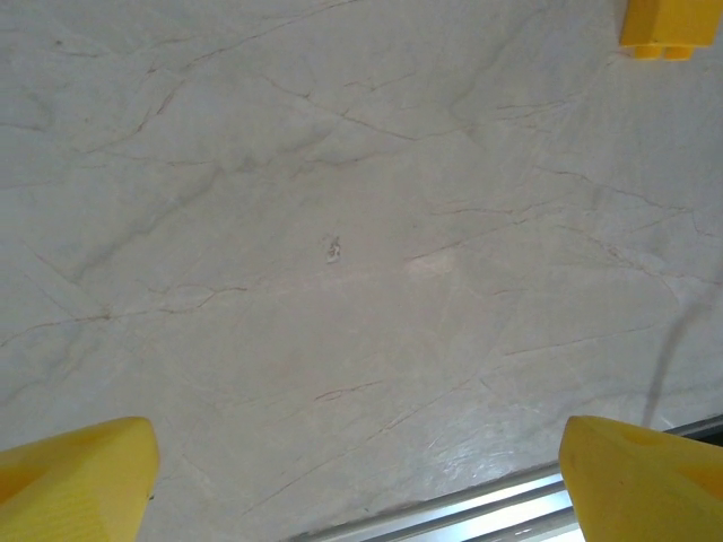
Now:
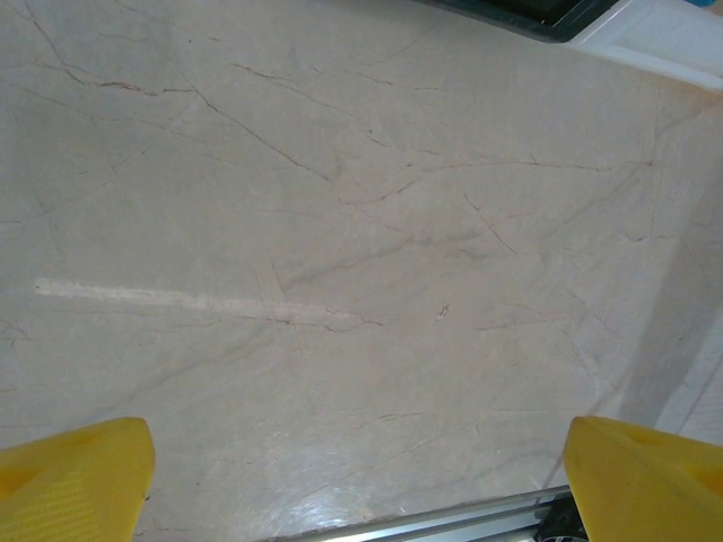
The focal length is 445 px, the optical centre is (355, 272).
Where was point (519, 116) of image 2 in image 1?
out of view
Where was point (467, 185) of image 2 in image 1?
[266, 68]
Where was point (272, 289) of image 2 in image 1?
[59, 285]
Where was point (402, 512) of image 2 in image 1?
[422, 496]
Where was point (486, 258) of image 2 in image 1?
[363, 160]
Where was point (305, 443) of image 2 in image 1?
[226, 445]
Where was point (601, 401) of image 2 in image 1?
[696, 306]
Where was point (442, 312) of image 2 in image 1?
[332, 251]
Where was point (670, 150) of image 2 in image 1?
out of view
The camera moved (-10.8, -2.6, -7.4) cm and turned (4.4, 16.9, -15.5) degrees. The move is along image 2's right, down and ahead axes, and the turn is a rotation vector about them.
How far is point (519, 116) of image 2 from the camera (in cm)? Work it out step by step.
Match in image 1: out of view, so can't triangulate
Depth ≈ 21.0 cm
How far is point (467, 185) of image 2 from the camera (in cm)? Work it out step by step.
Match in image 1: (266, 68)
Lens distortion: small
With the camera's turn undone = (266, 68) rotated by (-4.4, -16.9, 15.5) degrees = (184, 57)
Disparity in x = 184 − 467 = -283 px
Pixels from centre = 184 − 355 = -171 px
Depth = (focal length × move right − pixels from centre × move ahead) / disparity = (445 × (-10.8) − (-171) × (-7.4)) / (-283) = (-4806 − 1265.4) / (-283) = -6071.4 / (-283) = 21.5 cm
